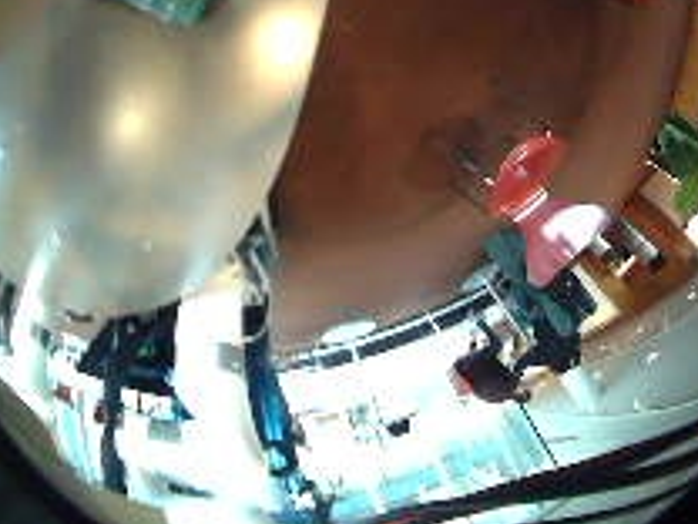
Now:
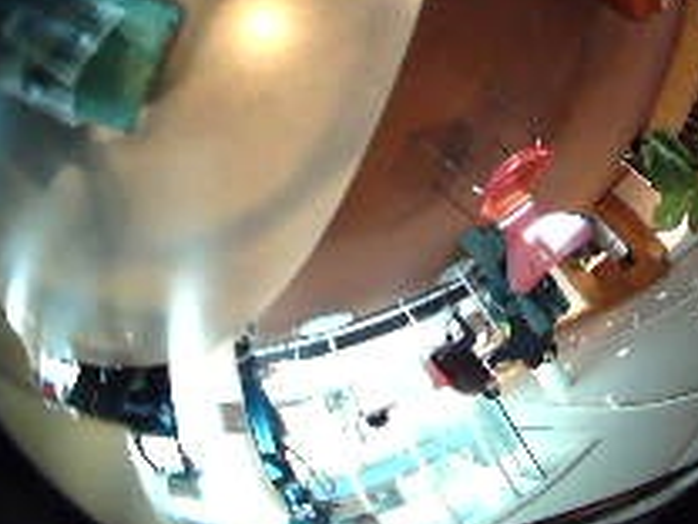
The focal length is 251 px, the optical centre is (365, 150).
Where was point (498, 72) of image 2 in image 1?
[505, 68]
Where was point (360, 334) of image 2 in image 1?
[383, 344]
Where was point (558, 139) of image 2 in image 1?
[576, 136]
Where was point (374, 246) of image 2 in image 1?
[394, 249]
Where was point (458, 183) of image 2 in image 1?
[476, 183]
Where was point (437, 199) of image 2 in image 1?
[457, 200]
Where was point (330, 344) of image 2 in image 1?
[353, 354]
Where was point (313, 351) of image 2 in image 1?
[336, 360]
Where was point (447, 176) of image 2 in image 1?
[466, 177]
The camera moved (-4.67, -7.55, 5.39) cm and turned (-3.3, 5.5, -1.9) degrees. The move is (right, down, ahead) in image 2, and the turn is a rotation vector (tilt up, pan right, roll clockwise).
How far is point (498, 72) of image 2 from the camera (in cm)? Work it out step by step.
Same point in image 1: (505, 68)
Lens distortion: too large to triangulate
Estimated depth ≈ 115.0 cm
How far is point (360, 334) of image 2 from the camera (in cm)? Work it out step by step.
Same point in image 1: (383, 344)
Lens distortion: too large to triangulate
Estimated depth ≈ 266.8 cm
